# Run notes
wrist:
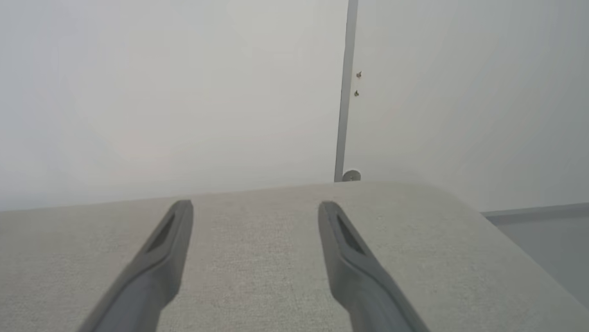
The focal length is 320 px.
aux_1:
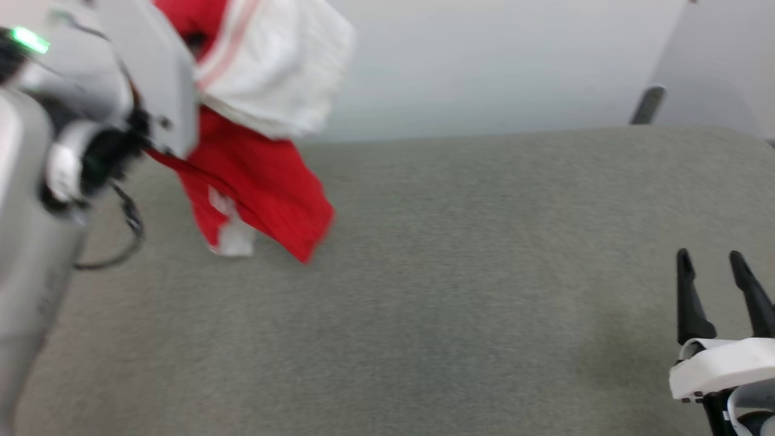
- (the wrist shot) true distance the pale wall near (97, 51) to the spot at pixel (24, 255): 334 mm
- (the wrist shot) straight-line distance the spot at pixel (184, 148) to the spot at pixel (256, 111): 158 mm
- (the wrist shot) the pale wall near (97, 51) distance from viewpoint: 485 mm
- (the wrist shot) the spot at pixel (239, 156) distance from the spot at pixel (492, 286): 438 mm
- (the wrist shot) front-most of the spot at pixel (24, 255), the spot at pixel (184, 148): The spot at pixel (24, 255)
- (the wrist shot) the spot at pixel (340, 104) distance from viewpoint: 626 mm
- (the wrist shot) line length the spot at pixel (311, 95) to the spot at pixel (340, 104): 62 mm
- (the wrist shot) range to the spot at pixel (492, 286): 337 mm
